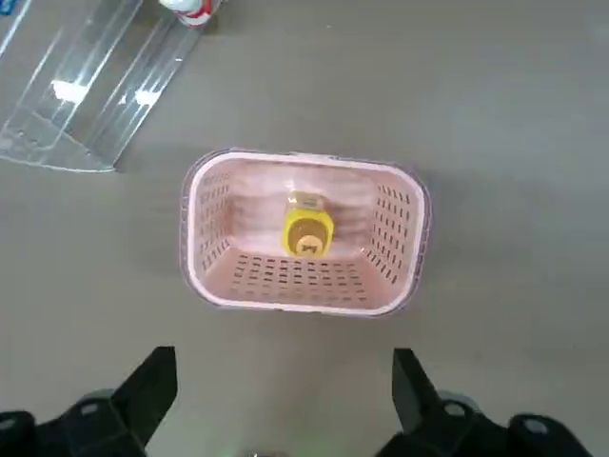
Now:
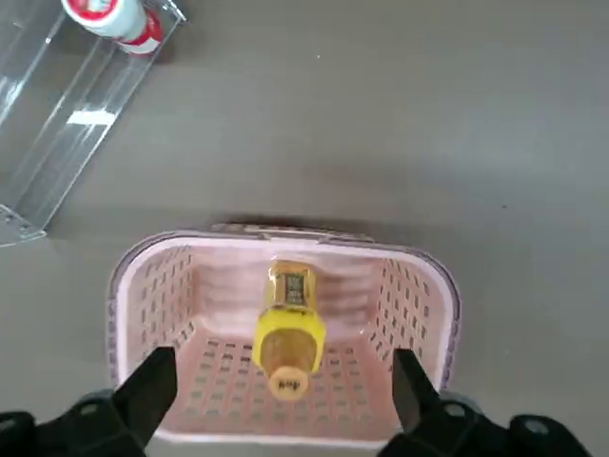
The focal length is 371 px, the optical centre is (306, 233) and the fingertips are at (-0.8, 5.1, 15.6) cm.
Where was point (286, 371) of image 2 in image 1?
[308, 238]
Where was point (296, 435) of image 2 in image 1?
[311, 305]
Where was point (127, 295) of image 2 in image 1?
[195, 193]
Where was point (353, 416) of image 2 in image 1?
[353, 298]
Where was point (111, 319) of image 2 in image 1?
[184, 209]
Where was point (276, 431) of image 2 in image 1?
[296, 302]
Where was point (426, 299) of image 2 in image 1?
[407, 207]
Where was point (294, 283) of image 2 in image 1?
[309, 200]
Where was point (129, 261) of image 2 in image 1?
[198, 169]
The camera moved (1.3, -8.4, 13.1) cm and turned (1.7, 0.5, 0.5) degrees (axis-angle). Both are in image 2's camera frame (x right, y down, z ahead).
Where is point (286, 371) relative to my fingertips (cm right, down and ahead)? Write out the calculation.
Same point in image 1: (308, 238)
Lens distortion: small
Corrected for the turn = (308, 238) rotated by (-1.7, -0.5, -0.5) degrees = (305, 249)
Shift in y = 249 − 371 = -122 px
Pixels from centre = 249 − 233 = 16 px
Depth = (focal length × move down − pixels from centre × move ahead) ÷ shift = (371 × (-8.4) − 16 × 13.1) ÷ (-122) = (-3116.4 − 209.6) ÷ (-122) = -3326 ÷ (-122) = 27.3 cm
Right of the camera = (x − centre x) × depth ÷ focal length = (286 − 306) × 27.3 ÷ 371 = -1.5 cm
Down from the camera = (y − centre y) × depth ÷ focal length = (371 − 233) × 27.3 ÷ 371 = 10.2 cm
From the fingertips = (right, down, depth) − fingertips = (-1.5, 10.2, 27.3) − (-0.8, 5.1, 15.6) = (-0.7, 5.1, 11.7) cm
Between the fingers? no
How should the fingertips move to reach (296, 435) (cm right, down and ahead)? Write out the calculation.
Same point in image 1: (311, 305)
Lens distortion: small
Corrected for the turn = (311, 305) rotated by (-1.7, -0.5, -0.5) degrees = (308, 316)
Shift in y = 316 − 435 = -119 px
Pixels from centre = 316 − 233 = 83 px
Depth = (focal length × move down − pixels from centre × move ahead) ÷ shift = (371 × (-8.4) − 83 × 13.1) ÷ (-119) = (-3116.4 − 1087.3) ÷ (-119) = -4203.7 ÷ (-119) = 35.3 cm
Right of the camera ≈ -0.9 cm
Down from the camera ≈ 19.4 cm
From the fingertips = (right, down, depth) − fingertips = (-0.9, 19.4, 35.3) − (-0.8, 5.1, 15.6) = (-0.1, 14.3, 19.7) cm
Between the fingers? no
